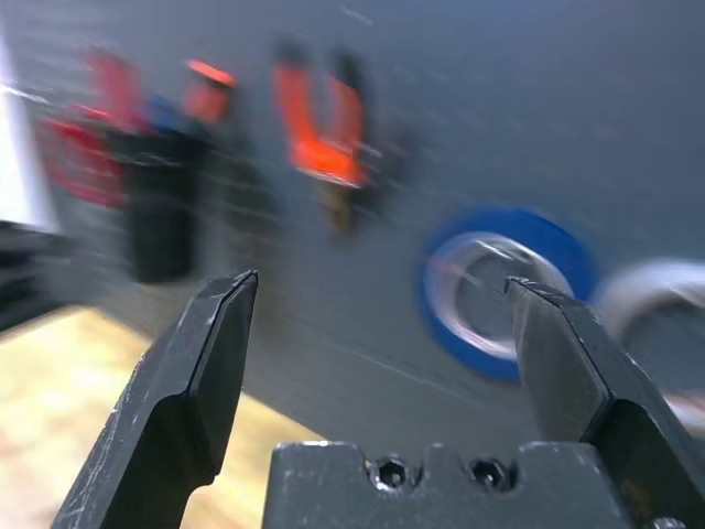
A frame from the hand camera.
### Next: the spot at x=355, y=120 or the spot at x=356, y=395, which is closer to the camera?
spot at x=355, y=120

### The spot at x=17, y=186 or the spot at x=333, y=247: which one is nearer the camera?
spot at x=333, y=247

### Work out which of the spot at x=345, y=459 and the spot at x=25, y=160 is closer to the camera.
spot at x=345, y=459

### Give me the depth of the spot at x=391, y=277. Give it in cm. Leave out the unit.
33.5

